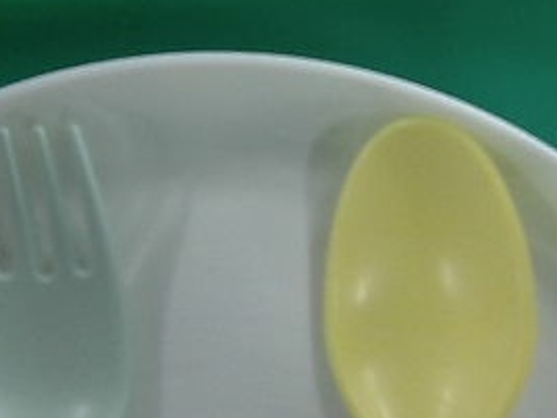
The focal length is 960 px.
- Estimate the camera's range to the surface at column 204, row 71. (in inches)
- 5.6 inches
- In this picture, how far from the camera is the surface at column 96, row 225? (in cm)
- 15.6 centimetres
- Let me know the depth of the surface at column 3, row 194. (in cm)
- 15.3 centimetres
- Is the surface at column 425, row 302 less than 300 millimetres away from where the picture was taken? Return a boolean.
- true
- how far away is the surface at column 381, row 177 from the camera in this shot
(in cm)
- 15.1 centimetres
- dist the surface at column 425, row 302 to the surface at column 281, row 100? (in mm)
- 39 millimetres
